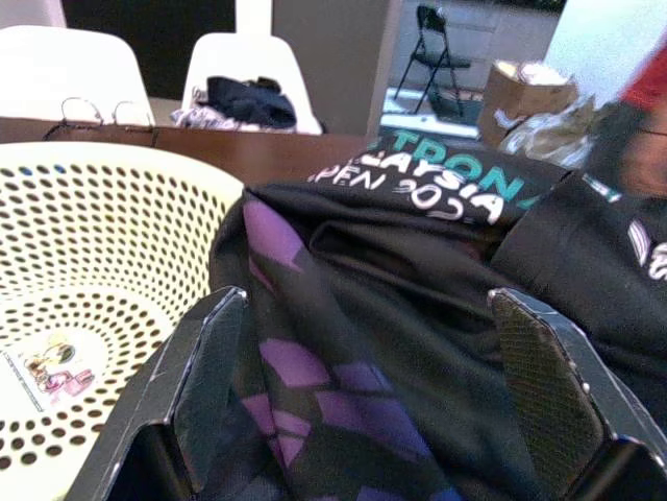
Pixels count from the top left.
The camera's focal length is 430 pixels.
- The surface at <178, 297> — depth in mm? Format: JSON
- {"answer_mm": 350}
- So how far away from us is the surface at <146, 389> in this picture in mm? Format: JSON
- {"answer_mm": 71}
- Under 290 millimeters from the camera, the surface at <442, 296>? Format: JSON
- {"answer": true}
